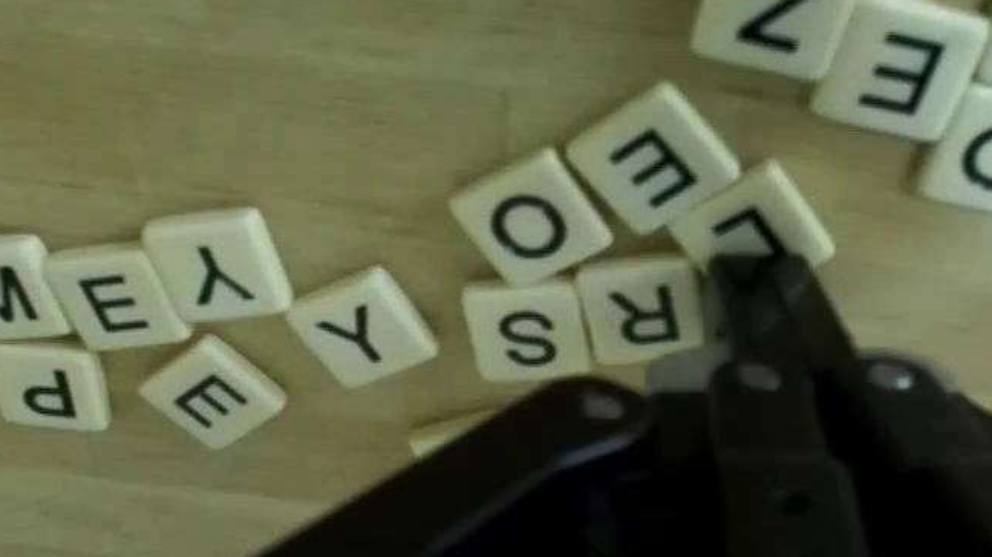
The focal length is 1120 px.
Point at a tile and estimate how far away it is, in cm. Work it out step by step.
Pixel: (531, 218)
Edges: (478, 247), (585, 193)
Size in pixels = √((585 − 478)² + (247 − 193)²) = 120 px
Real size ≈ 1.9 cm
Depth = focal length × real size / size in pixels = 1120 × 1.9 / 120 = 17.7 cm
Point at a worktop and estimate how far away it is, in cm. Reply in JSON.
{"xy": [175, 42], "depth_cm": 15.9}
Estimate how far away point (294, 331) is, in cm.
18.3
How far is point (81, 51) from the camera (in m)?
0.161
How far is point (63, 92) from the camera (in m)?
0.165
